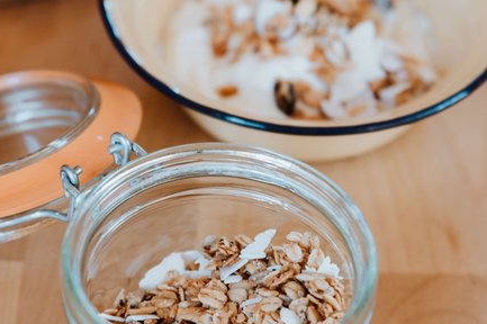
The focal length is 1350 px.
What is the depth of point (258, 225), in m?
0.478
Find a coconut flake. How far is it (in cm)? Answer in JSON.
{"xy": [174, 267], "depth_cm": 45.6}
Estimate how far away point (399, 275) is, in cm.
50.3
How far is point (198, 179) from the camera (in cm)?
45.5
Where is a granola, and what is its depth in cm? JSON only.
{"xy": [296, 41], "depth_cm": 53.7}
